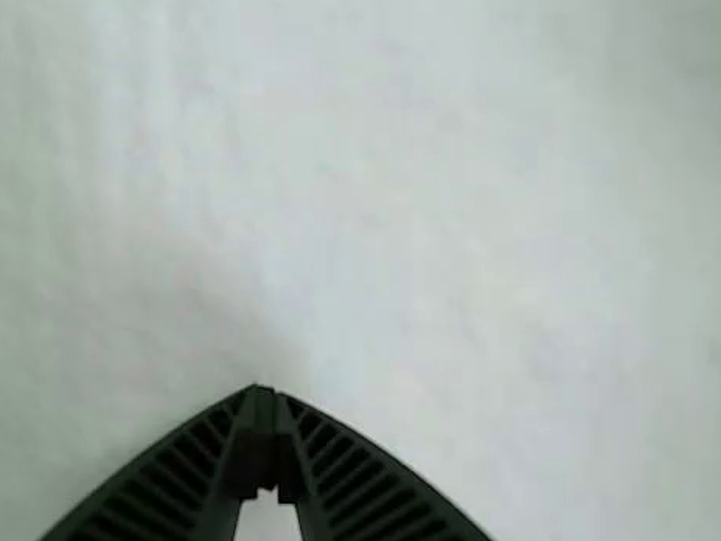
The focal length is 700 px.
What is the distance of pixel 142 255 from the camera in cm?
12.5

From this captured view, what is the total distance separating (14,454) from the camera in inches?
5.15

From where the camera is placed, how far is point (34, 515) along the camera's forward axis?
0.132 meters

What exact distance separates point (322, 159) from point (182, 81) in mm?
27

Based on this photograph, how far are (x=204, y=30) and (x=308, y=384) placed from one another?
0.064 meters

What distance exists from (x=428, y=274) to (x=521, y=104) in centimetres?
3.1

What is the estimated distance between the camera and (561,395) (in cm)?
12.4

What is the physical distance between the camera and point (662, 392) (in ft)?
0.402

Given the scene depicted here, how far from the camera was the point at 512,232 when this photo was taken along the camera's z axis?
0.121 m

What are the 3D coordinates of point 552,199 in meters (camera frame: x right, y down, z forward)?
(0.032, -0.012, 0.120)

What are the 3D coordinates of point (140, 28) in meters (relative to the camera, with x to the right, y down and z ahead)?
(-0.037, -0.041, 0.120)

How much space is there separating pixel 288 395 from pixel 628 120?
0.072m

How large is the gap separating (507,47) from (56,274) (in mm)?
88

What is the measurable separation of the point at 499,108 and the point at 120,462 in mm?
93

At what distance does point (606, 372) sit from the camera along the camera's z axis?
0.123m

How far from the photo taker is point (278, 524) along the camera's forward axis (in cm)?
13.0

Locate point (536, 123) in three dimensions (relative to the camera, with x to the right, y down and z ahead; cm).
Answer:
(2.9, -2.4, 11.8)

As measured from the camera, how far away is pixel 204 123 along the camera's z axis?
121 mm
